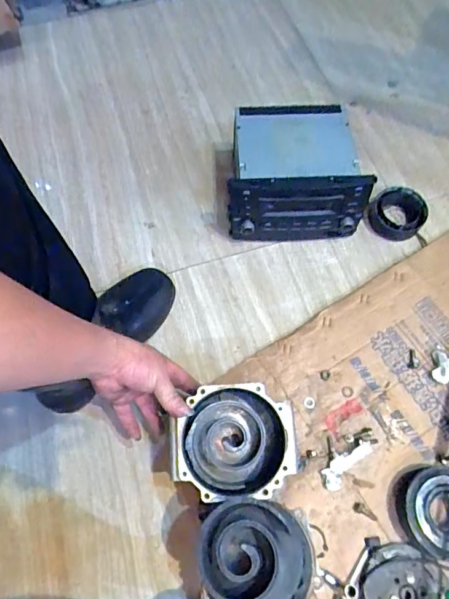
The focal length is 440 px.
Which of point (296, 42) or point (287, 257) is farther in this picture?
point (296, 42)

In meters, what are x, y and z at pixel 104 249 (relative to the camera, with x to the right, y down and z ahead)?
(-0.200, -0.082, 0.741)

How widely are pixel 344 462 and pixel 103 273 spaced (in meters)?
0.453

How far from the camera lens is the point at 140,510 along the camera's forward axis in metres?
0.576

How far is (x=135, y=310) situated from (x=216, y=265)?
17.5cm

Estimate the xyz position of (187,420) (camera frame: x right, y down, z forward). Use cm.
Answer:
(-4.3, 14.2, 52.0)

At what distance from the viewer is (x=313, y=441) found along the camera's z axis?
1.981 feet

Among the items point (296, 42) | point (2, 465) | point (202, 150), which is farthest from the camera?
point (296, 42)

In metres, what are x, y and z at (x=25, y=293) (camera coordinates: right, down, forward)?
(-0.152, -0.004, 0.339)

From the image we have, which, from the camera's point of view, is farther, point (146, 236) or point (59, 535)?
point (146, 236)

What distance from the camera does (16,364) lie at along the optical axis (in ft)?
1.053

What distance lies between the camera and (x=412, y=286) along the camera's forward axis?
0.702 metres

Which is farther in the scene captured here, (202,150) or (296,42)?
(296,42)

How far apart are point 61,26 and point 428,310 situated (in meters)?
0.940

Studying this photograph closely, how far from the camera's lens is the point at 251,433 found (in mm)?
559

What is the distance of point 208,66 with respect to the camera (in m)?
0.950

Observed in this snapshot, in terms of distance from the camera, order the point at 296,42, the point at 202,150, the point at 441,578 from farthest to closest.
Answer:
the point at 296,42 > the point at 202,150 > the point at 441,578

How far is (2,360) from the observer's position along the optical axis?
1.008 ft

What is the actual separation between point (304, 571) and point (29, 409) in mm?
415

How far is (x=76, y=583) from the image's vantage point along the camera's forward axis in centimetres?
54.5

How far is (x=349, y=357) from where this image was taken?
655mm

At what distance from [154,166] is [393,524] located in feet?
2.234

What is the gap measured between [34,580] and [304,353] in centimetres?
45.3
